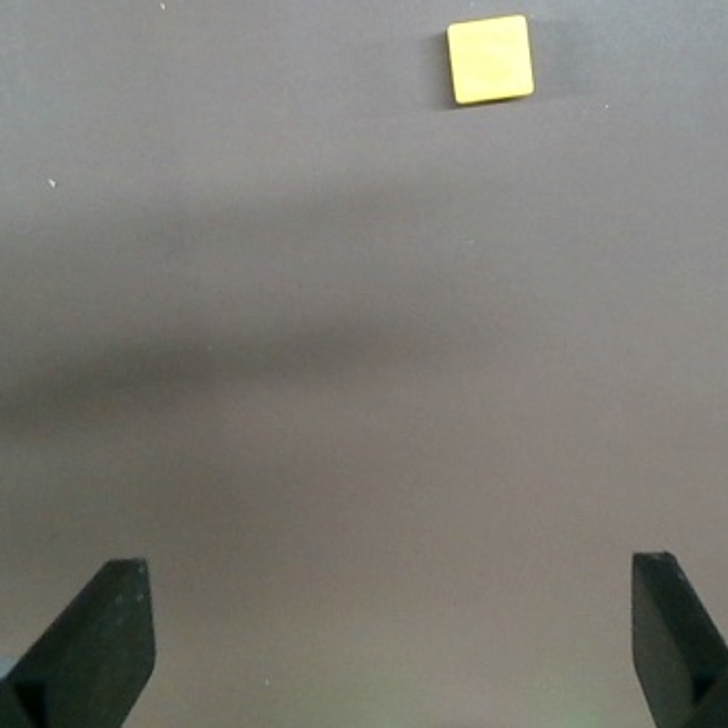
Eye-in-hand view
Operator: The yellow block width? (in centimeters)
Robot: The real-world width of the yellow block is close to 5.0 centimetres.
